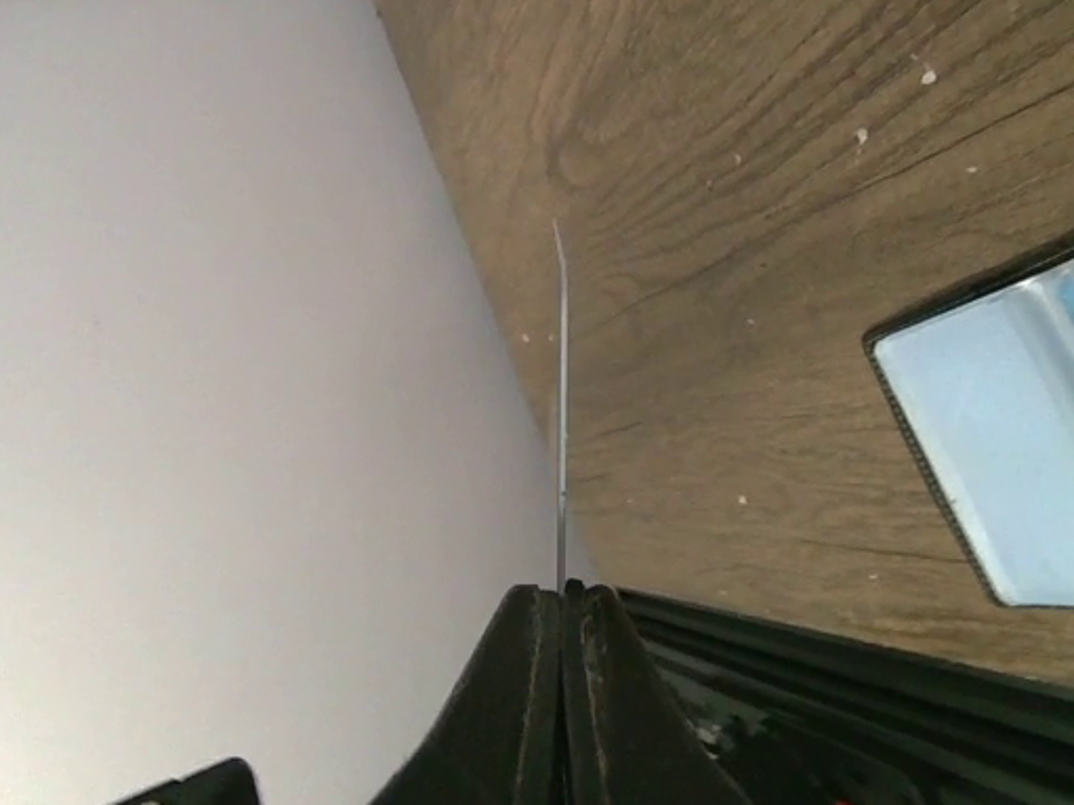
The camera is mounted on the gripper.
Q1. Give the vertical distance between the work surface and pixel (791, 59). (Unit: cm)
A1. It's 0.0 cm up.

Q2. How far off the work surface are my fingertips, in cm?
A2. The drop is 18.6 cm.

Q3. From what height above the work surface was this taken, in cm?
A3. It's 20.9 cm up.

